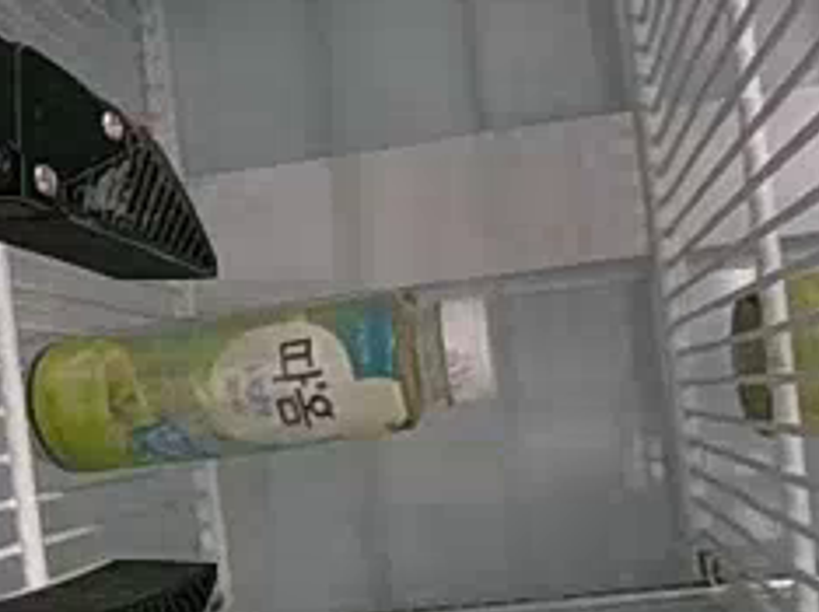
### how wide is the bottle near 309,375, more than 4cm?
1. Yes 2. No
1

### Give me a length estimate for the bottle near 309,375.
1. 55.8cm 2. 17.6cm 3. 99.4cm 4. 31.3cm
2

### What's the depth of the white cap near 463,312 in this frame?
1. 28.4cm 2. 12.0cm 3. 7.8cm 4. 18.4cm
1

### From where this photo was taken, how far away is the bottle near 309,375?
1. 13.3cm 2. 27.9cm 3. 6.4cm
2

